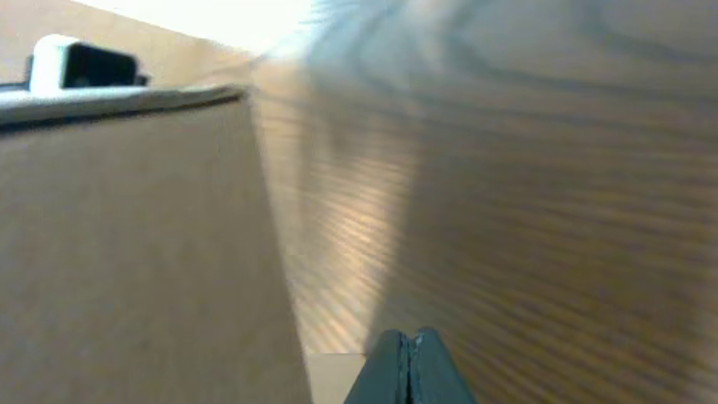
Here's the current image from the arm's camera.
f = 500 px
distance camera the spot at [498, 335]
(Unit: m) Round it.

0.22

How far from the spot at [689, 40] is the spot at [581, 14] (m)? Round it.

0.05

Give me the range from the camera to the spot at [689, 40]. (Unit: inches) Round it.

6

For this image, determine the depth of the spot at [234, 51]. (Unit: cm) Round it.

69

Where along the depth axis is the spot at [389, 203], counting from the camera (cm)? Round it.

31

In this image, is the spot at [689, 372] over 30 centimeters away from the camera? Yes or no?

No

